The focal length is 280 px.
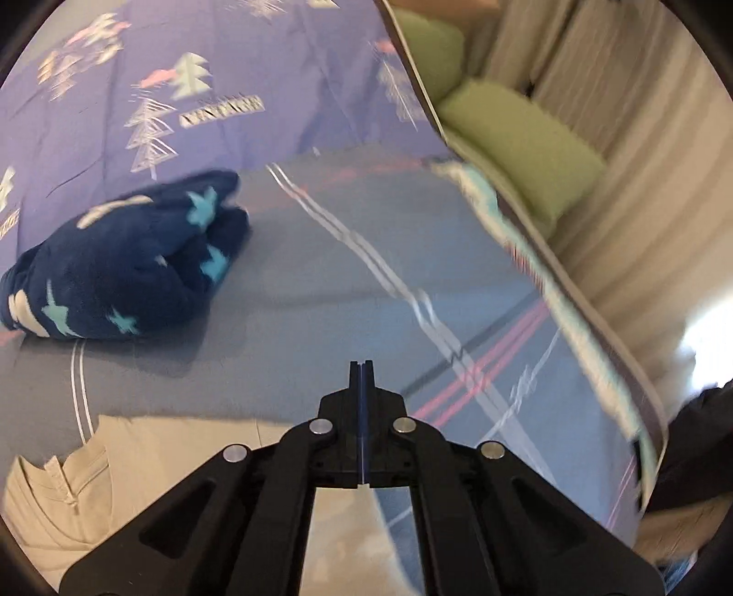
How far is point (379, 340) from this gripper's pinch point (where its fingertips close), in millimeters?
91

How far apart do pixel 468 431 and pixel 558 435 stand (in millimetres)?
136

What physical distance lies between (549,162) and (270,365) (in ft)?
2.631

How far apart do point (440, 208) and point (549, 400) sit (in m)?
0.291

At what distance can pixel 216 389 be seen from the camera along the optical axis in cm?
17.0

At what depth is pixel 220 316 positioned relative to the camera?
20.4cm

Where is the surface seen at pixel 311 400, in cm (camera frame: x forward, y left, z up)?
(18.1, 3.5, -6.9)

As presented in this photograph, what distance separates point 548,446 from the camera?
207 millimetres

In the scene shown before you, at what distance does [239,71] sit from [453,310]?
639 mm

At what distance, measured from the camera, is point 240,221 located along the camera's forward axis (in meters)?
0.286

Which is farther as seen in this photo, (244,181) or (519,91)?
(519,91)

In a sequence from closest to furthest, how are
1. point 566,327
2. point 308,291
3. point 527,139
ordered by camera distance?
point 308,291 → point 566,327 → point 527,139

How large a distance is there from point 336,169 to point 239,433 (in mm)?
413

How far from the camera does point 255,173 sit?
1.384ft

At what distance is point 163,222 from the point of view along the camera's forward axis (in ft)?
0.519

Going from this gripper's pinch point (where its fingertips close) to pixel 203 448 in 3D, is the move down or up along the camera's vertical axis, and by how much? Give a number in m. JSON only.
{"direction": "down", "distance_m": 0.060}

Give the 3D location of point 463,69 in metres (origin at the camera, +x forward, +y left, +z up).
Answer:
(0.792, -0.402, 0.907)

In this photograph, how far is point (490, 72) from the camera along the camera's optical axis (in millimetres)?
770

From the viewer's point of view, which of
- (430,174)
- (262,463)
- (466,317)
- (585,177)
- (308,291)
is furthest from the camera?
(585,177)

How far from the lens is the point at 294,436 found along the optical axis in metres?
0.071

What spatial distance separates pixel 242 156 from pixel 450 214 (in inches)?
14.55

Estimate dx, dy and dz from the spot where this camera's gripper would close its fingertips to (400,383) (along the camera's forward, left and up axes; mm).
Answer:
(72, -28, -29)

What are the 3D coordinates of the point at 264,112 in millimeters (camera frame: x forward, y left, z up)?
(447, 196, 369)

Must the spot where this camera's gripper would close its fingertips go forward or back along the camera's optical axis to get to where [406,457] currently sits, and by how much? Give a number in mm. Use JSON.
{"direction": "back", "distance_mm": 61}

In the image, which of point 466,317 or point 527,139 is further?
point 527,139

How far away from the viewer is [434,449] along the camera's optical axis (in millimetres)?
67

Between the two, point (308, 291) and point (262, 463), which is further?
point (308, 291)
